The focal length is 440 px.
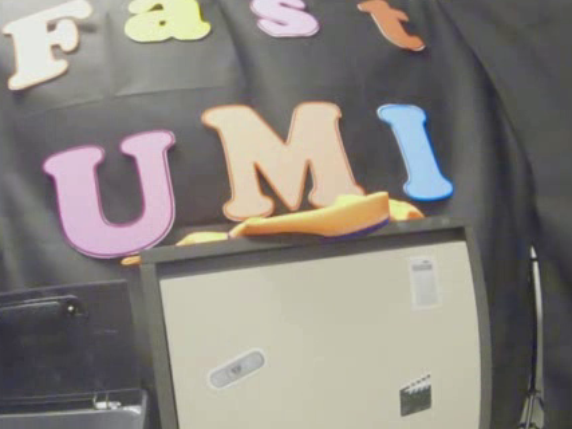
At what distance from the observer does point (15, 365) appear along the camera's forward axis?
56.5cm

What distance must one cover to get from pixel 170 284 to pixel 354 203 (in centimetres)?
19.1

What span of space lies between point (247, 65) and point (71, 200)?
588 mm

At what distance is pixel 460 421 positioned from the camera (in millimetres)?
421

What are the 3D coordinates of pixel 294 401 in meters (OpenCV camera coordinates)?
(0.016, 0.193, 0.372)

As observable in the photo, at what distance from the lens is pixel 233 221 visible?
0.948 meters

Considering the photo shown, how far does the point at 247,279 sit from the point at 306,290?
2.25 inches

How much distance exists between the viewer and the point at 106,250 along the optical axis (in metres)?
0.888

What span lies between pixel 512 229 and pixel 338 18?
2.641ft

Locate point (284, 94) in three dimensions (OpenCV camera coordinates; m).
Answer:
(0.015, -0.341, 1.066)

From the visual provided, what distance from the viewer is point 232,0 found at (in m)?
1.141

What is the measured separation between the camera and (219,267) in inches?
15.10

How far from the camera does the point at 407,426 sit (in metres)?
0.401

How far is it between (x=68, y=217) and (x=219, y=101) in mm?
474

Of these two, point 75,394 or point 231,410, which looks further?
point 75,394

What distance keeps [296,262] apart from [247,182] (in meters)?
0.591

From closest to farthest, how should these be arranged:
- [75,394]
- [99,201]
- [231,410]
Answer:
[231,410] < [75,394] < [99,201]

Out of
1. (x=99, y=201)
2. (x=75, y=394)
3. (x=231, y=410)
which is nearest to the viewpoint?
(x=231, y=410)

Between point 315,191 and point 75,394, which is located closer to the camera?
point 75,394

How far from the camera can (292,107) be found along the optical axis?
1058 millimetres

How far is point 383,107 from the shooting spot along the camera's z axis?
1.116 metres

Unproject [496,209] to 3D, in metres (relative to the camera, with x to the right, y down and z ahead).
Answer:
(0.576, -0.049, 1.096)

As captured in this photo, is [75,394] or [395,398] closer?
[395,398]
